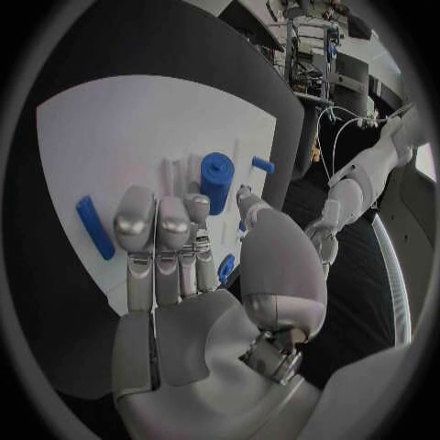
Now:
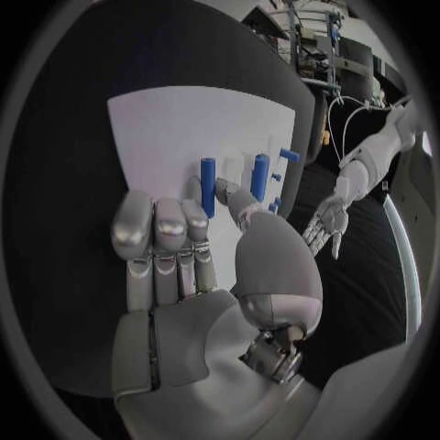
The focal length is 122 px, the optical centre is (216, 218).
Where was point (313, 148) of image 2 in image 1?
[301, 163]
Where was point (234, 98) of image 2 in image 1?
[170, 88]
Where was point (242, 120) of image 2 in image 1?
[184, 116]
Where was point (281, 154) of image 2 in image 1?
[255, 163]
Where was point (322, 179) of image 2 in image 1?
[310, 196]
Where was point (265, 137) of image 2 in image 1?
[227, 140]
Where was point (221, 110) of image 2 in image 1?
[147, 104]
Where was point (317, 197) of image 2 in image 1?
[304, 214]
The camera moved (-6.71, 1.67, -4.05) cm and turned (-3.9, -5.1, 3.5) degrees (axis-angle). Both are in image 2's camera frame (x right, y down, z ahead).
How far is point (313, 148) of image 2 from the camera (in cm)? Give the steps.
Match in image 1: (301, 163)
Lens distortion: too large to triangulate
Depth by eye ≈ 95.2 cm
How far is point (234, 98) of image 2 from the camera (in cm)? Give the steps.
Match in image 1: (170, 88)
Lens distortion: too large to triangulate
Depth by eye ≈ 12.8 cm
